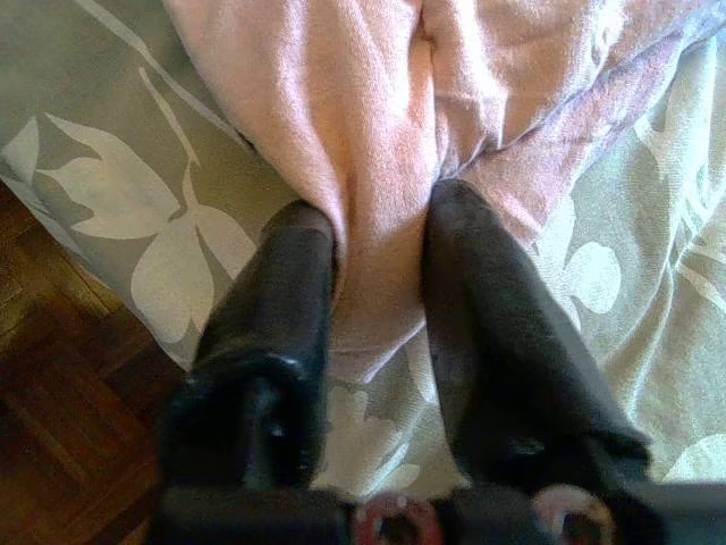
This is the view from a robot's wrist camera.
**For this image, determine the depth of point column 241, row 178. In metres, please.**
roughly 0.104m

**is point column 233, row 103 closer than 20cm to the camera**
yes

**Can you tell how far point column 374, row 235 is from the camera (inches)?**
roughly 3.4in

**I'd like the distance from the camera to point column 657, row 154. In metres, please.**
roughly 0.118m

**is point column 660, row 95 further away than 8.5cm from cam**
yes

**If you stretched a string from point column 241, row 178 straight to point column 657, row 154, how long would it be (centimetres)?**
roughly 10.7cm

